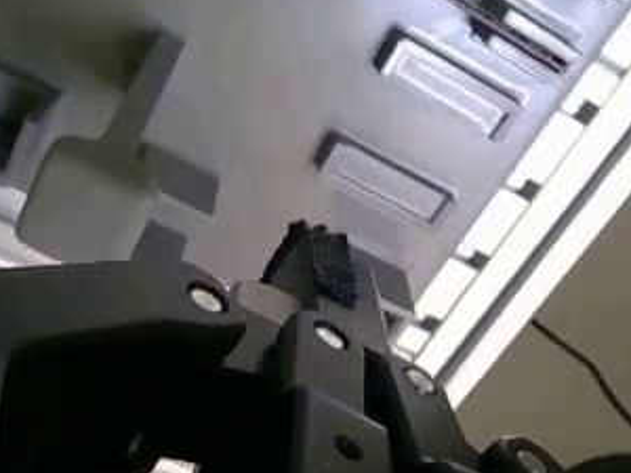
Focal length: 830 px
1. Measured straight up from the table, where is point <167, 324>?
It's 24.8 cm up.
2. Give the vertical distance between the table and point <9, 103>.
Its height is 1.7 cm.
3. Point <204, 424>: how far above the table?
It's 24.8 cm up.
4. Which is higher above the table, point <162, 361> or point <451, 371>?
Point <162, 361> is higher.
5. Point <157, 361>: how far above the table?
It's 25.0 cm up.
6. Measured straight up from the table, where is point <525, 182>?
Its height is 0.0 cm.
